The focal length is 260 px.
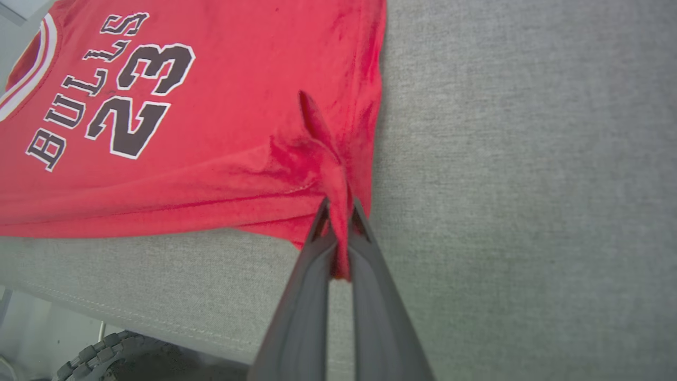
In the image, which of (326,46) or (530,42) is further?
(326,46)

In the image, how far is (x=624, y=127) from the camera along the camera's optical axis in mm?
105

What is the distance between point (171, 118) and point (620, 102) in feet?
0.824

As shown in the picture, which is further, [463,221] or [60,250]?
[60,250]

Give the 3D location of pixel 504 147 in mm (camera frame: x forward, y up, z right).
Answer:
(117, 18, 76)

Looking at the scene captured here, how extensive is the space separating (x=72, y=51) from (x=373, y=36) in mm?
314

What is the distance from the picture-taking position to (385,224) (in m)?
0.125

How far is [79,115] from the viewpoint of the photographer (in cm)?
21.3

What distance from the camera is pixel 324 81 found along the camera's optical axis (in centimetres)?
14.6

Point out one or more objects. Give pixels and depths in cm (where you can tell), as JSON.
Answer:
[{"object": "garment", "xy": [184, 106], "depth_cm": 17.7}, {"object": "tyre", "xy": [101, 363]}]

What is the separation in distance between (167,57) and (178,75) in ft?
0.078

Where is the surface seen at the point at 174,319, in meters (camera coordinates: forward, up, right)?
(0.157, -0.082, -0.101)

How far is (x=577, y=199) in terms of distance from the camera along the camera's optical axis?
4.16 inches

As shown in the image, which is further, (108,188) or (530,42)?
(108,188)

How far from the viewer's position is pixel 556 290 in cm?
10.2

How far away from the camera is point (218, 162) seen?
0.472ft

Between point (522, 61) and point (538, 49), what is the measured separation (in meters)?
0.010

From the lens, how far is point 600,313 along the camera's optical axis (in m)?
0.096
